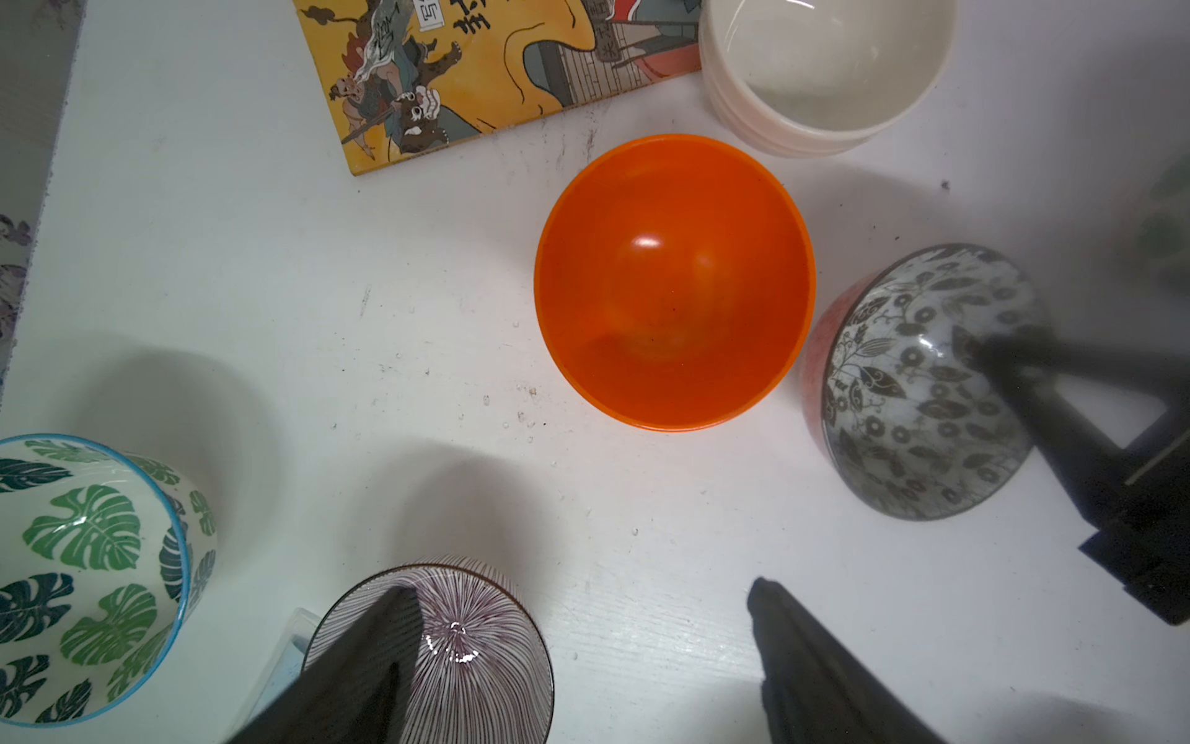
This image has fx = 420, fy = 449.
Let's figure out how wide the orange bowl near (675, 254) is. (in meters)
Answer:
0.112 metres
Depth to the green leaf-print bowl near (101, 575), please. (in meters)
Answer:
0.225 metres
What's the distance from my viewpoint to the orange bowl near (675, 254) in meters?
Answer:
0.217 metres
